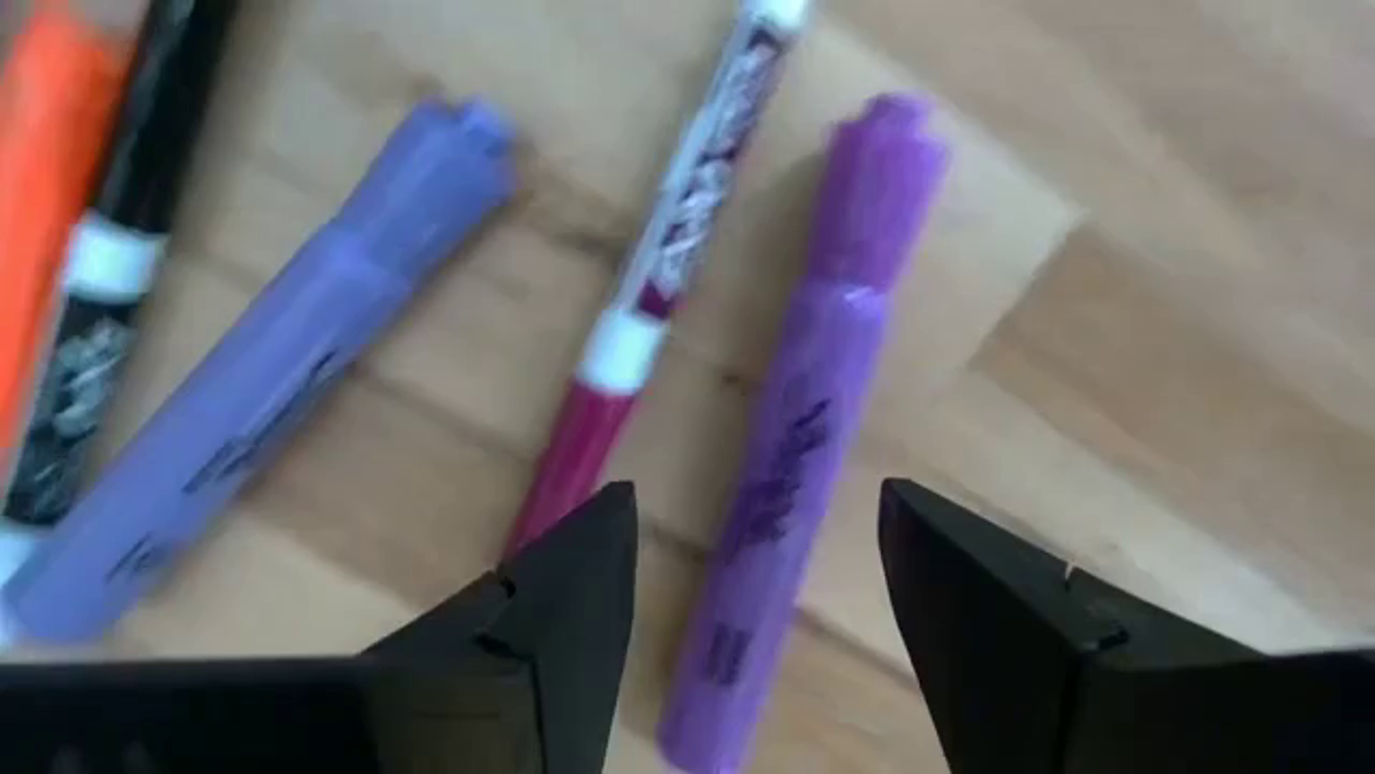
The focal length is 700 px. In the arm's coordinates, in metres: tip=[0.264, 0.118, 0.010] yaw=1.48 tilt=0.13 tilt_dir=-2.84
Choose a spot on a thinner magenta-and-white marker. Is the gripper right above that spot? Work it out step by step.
Thinner magenta-and-white marker: at (656, 304)
Where the gripper would land: (758, 497)
Offset right in the image ≈ -0.017 m
Offset up in the image ≈ 0.031 m
Image right, in the arm's axes = (cos(yaw), sin(yaw)) = (cos(1.48), sin(1.48)) = (0.091, 0.996)
Image up, in the arm's axes = (-sin(yaw), cos(yaw)) = (-0.996, 0.091)
Move = offset right · image right + offset up · image up = -0.017 · (0.091, 0.996) + 0.031 · (-0.996, 0.091) = (-0.032, -0.014) m
New position = tip + move = (0.264, 0.118) + (-0.032, -0.014) = (0.232, 0.104) m
Length of the move = √((-0.032)² + (-0.014)²) = 0.035 m
Lined up (within 0.02 m)? 0.035 ≥ 0.02, so no
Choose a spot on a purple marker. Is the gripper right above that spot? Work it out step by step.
Purple marker: at (800, 495)
Where the gripper would land: (758, 497)
Offset right in the image ≈ 0.007 m
Offset up in the image ≈ 0.001 m
Image right, in the arm's axes = (cos(yaw), sin(yaw)) = (cos(1.48), sin(1.48)) = (0.091, 0.996)
Image up, in the arm's axes = (-sin(yaw), cos(yaw)) = (-0.996, 0.091)
Move = offset right · image right + offset up · image up = 0.007 · (0.091, 0.996) + 0.001 · (-0.996, 0.091) = (0.000, 0.007) m
New position = tip + move = (0.264, 0.118) + (0.000, 0.007) = (0.264, 0.125) m
Length of the move = √(0.000² + 0.007²) = 0.007 m
Lined up (within 0.02 m)? 0.007 < 0.02, so yes
